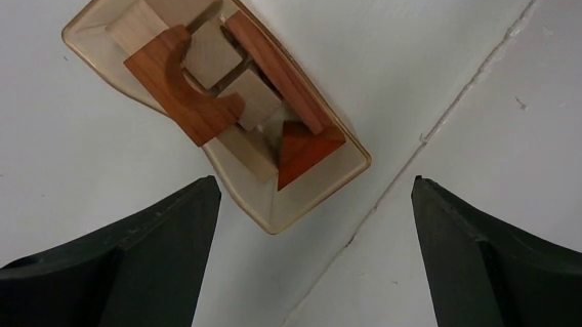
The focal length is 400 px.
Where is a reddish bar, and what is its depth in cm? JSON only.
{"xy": [279, 74], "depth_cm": 24.5}
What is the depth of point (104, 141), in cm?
28.4
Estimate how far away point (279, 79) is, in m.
0.246
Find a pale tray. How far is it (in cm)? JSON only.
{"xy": [268, 217], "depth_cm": 25.3}
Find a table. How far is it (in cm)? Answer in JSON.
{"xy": [492, 41], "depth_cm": 28.0}
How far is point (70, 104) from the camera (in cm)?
27.2
